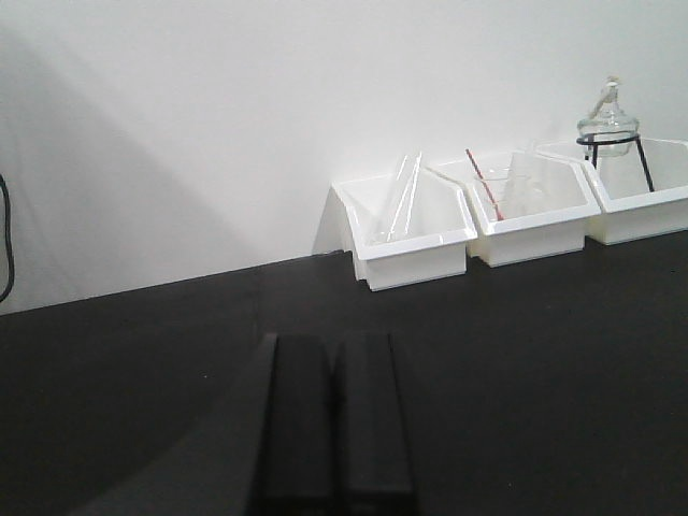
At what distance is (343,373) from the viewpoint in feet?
0.325

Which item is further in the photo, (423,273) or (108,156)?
(108,156)

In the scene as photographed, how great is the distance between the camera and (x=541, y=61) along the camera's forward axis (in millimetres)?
862

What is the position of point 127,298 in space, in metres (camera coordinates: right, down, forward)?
(-0.322, 0.101, 0.837)

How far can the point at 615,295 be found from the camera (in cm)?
57.6

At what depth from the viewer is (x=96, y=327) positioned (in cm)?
73.8

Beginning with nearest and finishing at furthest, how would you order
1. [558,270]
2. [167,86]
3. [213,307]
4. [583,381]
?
[583,381]
[558,270]
[213,307]
[167,86]

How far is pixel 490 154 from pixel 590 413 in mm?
566

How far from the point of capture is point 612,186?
2.837 feet

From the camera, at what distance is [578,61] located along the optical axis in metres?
0.870

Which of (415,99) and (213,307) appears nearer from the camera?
(213,307)

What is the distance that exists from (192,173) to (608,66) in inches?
27.49

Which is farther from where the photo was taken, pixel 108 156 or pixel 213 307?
pixel 108 156

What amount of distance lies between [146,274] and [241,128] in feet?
0.937

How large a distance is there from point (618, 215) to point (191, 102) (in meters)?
0.625

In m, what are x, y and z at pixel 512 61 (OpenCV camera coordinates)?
(0.287, -0.276, 0.856)

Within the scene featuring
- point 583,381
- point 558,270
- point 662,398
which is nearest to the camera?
point 662,398

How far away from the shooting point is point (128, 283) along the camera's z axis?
2.858 feet

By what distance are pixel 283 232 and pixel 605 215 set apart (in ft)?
1.565

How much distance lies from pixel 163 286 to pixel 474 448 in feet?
2.010

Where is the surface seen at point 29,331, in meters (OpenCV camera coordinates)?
(-0.431, 0.139, 0.760)

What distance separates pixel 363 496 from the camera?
72 millimetres

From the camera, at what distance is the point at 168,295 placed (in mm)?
817
